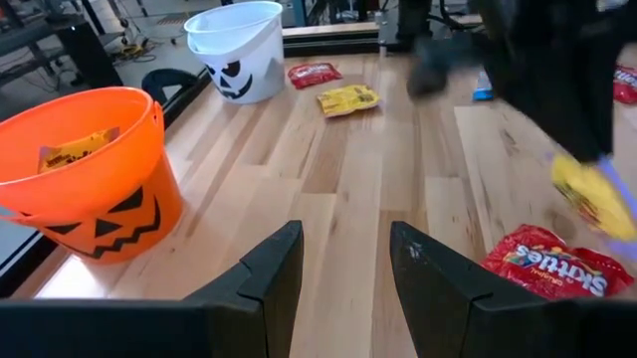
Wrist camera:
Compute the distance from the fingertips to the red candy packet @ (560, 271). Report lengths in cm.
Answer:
Distance from the claw tips to the red candy packet @ (560, 271) is estimated at 20.2 cm.
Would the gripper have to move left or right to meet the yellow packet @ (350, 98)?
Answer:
Compared with the jaws, the yellow packet @ (350, 98) is off to the right.
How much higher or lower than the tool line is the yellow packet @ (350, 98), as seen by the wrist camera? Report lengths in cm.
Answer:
To line the gripper up with the yellow packet @ (350, 98) in its own frame, it must move 1.0 cm up.
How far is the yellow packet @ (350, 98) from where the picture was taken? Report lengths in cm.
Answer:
The z-distance from the camera to the yellow packet @ (350, 98) is 45.9 cm.
